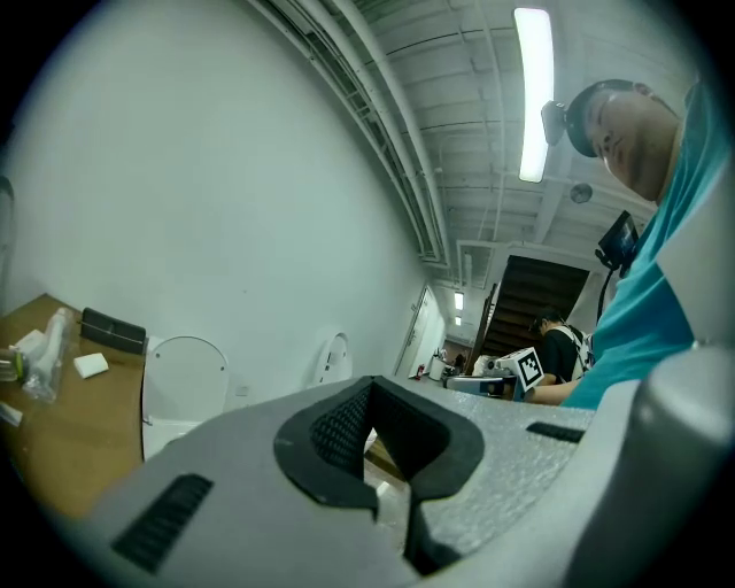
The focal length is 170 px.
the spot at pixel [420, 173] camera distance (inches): 58.4
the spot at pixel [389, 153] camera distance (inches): 54.9
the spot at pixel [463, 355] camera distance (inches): 160.1
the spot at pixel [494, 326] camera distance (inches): 109.6
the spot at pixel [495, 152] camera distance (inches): 44.4
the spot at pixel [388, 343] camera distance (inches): 97.8
